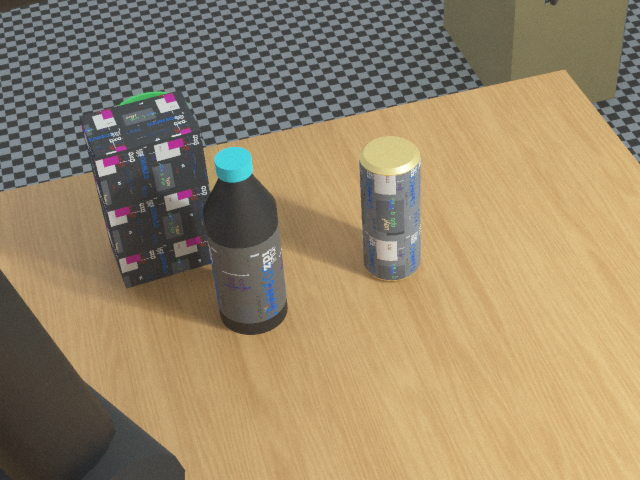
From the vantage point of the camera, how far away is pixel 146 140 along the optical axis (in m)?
1.005

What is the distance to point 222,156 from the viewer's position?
3.123 feet

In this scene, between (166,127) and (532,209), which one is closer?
(166,127)

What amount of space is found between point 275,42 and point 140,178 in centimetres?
178.3

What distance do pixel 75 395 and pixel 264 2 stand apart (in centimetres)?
228.1

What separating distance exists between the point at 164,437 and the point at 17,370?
1.067 feet

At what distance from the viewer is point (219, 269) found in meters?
1.002

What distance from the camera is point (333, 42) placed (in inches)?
107.96

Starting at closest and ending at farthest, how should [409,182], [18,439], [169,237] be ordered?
[18,439]
[409,182]
[169,237]

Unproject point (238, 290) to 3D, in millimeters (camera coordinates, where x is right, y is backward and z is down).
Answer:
(-70, -1008, 43)

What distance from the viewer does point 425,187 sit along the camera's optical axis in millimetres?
1181

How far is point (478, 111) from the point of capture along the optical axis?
1270mm

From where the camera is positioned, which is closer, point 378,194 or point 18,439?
point 18,439

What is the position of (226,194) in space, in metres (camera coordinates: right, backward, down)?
(-0.076, -0.956, -0.037)

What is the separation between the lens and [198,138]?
1.018m

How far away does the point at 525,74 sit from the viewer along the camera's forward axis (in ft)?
7.881

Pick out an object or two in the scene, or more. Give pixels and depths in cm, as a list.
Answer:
- can (390, 207): 101.9 cm

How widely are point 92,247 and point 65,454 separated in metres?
0.446
